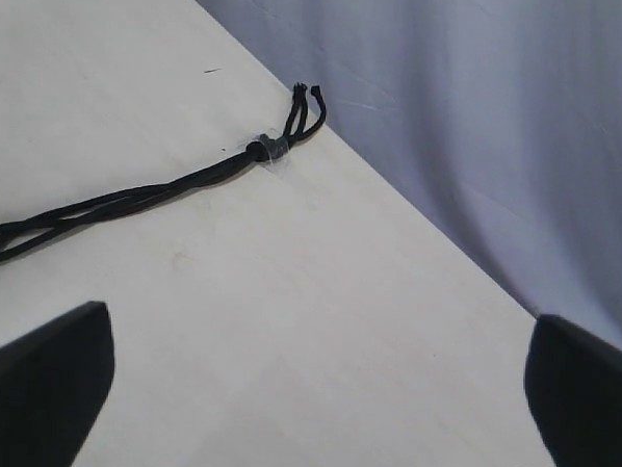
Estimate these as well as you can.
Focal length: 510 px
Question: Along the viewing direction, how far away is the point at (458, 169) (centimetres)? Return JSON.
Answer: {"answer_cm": 67.1}

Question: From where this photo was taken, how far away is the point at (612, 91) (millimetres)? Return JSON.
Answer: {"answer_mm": 561}

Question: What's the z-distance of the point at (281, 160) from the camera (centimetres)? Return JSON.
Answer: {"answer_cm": 55.1}

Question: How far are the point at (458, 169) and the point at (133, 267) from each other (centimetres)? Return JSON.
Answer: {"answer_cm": 43.7}

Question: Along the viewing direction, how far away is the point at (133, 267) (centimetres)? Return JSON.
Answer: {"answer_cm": 41.3}

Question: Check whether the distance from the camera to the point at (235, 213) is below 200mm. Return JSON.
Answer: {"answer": false}

